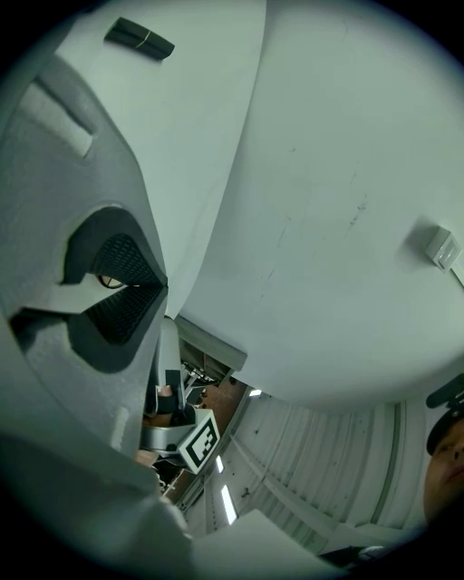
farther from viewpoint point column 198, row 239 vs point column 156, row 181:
Point column 198, row 239
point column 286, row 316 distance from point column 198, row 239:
44.4 centimetres
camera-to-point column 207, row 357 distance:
103.9 centimetres
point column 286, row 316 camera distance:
53.6 centimetres
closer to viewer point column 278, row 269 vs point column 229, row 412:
Point column 278, row 269
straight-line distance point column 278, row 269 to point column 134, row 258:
41.3 centimetres
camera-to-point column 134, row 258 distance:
6.9 centimetres
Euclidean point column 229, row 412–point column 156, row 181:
658.9 centimetres
